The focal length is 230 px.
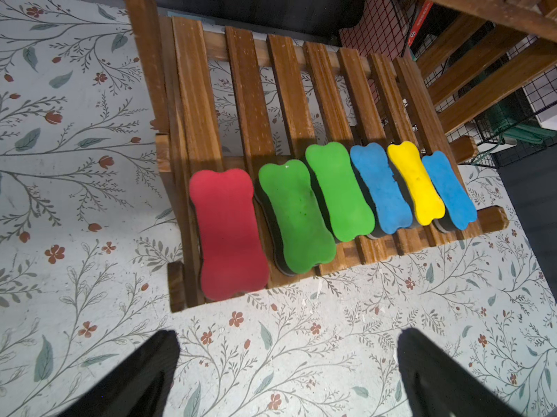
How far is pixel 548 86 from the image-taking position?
341 mm

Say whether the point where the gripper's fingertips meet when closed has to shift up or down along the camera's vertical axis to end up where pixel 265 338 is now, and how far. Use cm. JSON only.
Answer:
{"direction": "down", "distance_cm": 9.6}

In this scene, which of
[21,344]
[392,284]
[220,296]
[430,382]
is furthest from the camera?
[392,284]

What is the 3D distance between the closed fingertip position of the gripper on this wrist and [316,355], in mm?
238

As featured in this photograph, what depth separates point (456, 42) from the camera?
23.8cm

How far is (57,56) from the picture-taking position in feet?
0.981

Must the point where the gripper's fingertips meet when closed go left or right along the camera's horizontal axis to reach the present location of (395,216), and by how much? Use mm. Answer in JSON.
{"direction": "right", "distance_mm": 86}

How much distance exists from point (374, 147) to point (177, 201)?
0.508 ft

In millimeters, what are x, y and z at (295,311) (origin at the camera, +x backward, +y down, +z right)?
(-301, 125, 23)

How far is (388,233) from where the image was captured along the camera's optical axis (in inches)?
6.66

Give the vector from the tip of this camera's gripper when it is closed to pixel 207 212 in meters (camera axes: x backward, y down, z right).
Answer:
(-0.036, -0.048, -0.042)

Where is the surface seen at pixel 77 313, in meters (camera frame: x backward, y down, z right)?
(-0.235, 0.097, -0.198)

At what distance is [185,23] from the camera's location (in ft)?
0.616

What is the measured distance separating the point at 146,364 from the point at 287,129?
0.169 meters

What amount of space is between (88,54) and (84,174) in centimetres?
16.2

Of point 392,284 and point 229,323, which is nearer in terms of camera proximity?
point 229,323

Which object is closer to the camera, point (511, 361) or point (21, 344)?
point (21, 344)

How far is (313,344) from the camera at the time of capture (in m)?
0.296

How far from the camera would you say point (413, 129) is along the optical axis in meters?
0.252

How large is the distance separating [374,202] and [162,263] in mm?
234

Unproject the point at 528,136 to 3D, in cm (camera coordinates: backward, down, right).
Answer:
(-42.7, -12.7, 47.0)

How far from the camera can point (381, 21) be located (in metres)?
0.379

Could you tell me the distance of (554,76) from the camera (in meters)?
0.334

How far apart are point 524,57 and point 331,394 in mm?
373

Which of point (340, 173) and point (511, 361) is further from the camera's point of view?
point (511, 361)

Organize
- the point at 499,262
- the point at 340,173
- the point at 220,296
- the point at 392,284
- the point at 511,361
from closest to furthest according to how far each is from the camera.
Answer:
the point at 220,296, the point at 340,173, the point at 392,284, the point at 511,361, the point at 499,262

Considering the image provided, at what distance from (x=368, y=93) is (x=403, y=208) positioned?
123 millimetres
